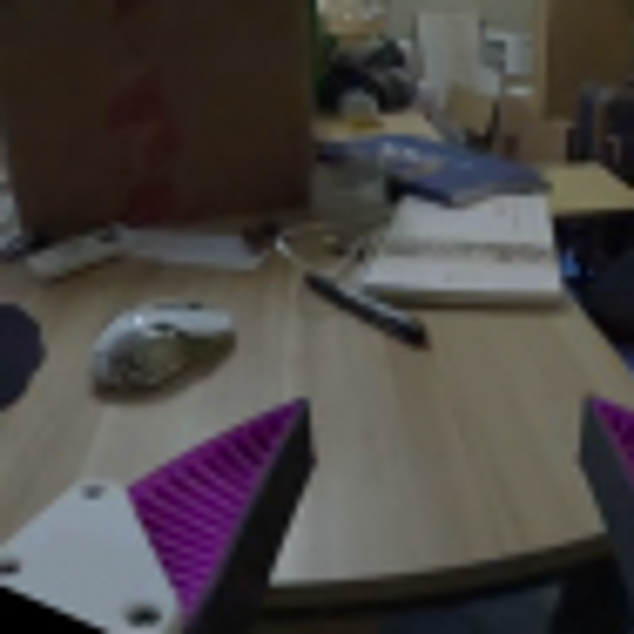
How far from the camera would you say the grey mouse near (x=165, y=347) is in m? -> 0.446 m
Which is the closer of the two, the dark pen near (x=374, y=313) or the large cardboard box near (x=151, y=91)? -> the dark pen
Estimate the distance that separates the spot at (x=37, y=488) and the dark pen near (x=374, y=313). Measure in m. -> 0.301 m
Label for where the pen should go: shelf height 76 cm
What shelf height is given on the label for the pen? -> 76 cm
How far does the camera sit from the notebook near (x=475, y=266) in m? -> 0.526 m
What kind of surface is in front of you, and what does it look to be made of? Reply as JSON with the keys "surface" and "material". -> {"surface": "desk", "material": "light wood or wood-effect"}
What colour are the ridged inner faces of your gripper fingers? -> Purple or magenta
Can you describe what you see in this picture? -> Between my gripper fingers is a cluttered desk with a computer mouse, a dark pen, an open notebook and a big brown box, with more clutter in the blurry background.
